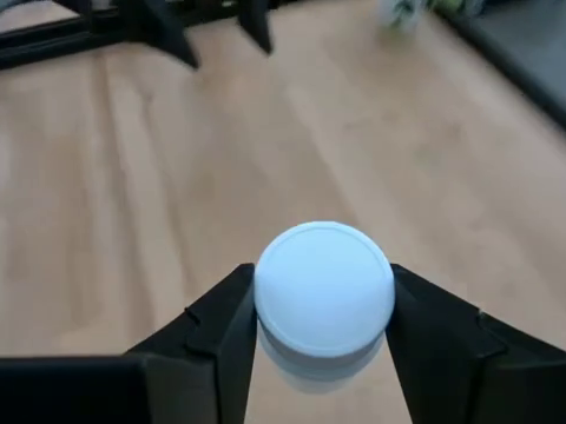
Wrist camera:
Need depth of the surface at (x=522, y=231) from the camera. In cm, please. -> It's roughly 40.7 centimeters from the lens.
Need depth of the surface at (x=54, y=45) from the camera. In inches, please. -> It's 23.1 inches away.
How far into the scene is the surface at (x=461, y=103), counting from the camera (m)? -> Roughly 0.519 meters.
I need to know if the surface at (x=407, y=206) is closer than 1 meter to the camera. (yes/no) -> Yes
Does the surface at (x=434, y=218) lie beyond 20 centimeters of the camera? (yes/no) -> Yes
